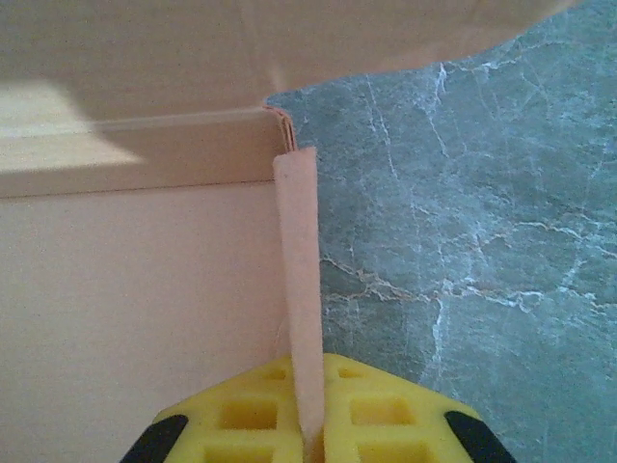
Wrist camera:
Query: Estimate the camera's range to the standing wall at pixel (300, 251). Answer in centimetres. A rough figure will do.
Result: That's 6 cm.
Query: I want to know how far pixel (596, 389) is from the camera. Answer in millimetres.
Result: Somewhere near 102 mm.
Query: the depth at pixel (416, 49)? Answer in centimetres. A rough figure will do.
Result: Somewhere near 10 cm.
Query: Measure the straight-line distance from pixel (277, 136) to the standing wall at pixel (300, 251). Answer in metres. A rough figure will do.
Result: ~0.05 m
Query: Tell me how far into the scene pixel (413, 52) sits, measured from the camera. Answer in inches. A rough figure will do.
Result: Depth: 4 in.
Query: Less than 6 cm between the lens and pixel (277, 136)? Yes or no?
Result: No
